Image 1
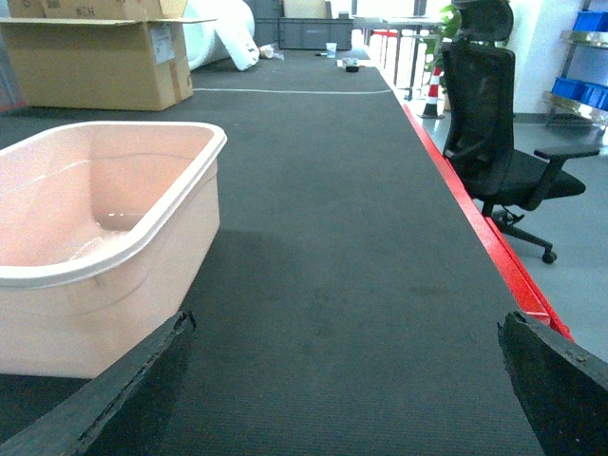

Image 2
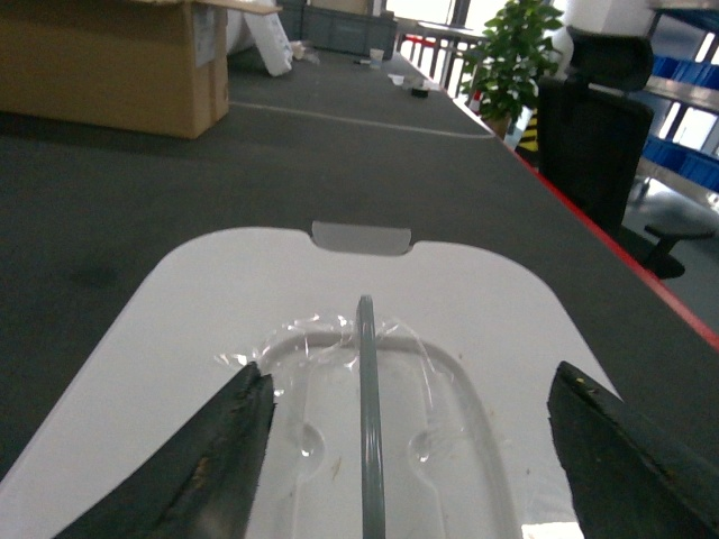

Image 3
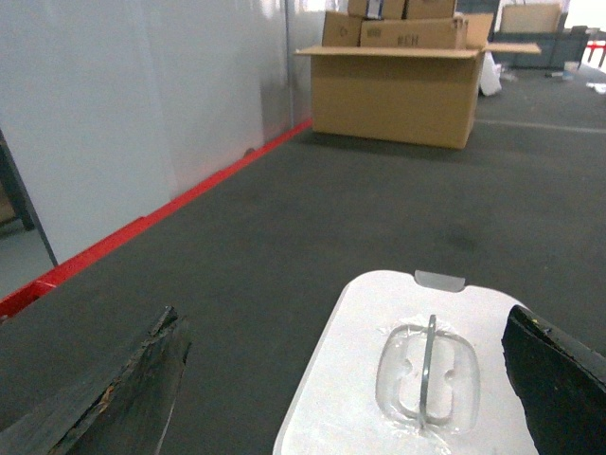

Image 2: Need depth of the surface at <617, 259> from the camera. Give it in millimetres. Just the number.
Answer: 750
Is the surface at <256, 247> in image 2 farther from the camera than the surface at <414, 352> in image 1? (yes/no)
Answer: no
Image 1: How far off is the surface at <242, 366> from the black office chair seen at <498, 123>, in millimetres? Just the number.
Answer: 1493
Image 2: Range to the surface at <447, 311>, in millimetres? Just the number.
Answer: 234
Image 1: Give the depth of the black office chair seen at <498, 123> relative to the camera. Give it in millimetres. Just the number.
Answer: 1483
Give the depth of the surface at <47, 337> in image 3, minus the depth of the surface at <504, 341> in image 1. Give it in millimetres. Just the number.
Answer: 366
